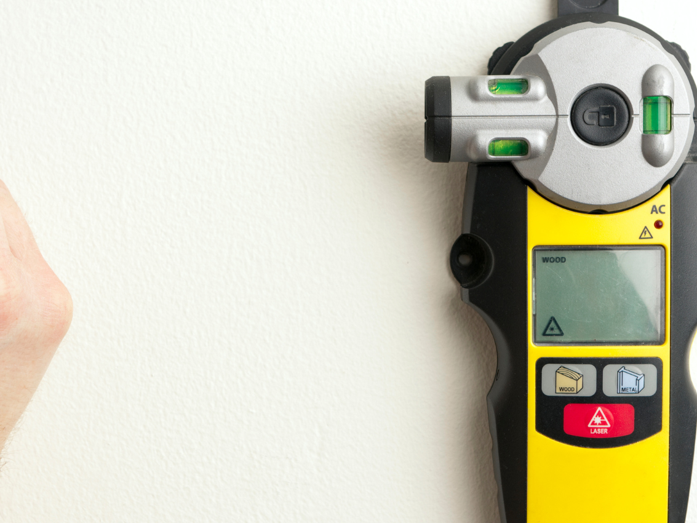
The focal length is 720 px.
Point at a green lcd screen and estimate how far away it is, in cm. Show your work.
Position in the image: (598, 295)
Opposite edges: (534, 296), (663, 294)
Apparent size = √((663 - 534)² + (296 - 294)²) = 129 px
Physical size ≈ 4.3 cm
Depth = focal length · physical size / apparent size = 720 · 4.3 / 129 = 24.0 cm
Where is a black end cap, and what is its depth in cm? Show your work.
Position in the image: (438, 118)
Opposite edges: (437, 160), (438, 75)
Apparent size = √((438 - 437)² + (160 - 75)²) = 85 px
Physical size ≈ 2.7 cm
Depth = focal length · physical size / apparent size = 720 · 2.7 / 85 = 22.9 cm
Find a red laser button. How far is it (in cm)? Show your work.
Position in the image: (598, 420)
Opposite edges: (563, 420), (634, 420)
Apparent size = 634 - 563 = 71 px
Physical size ≈ 2.3 cm
Depth = focal length · physical size / apparent size = 720 · 2.3 / 71 = 23.3 cm
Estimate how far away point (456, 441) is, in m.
0.26
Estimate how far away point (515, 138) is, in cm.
23.4
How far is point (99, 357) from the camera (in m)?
0.26
